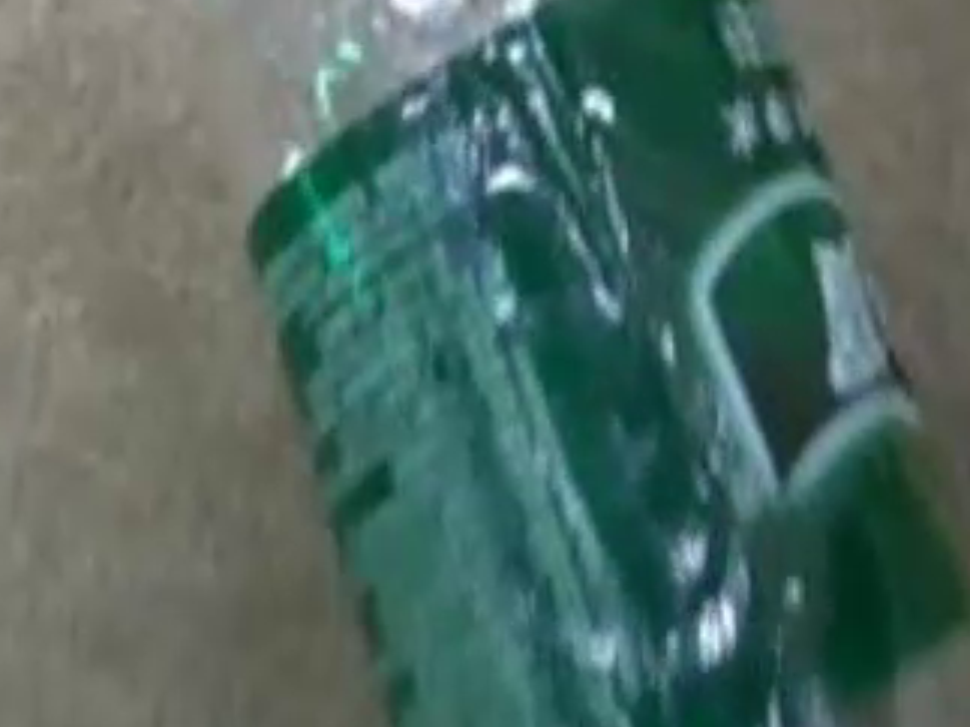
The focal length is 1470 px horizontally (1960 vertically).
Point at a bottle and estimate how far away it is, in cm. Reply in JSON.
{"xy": [707, 701], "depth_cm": 13.5}
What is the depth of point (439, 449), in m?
0.137
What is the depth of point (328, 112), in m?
0.146
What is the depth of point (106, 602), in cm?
18.4
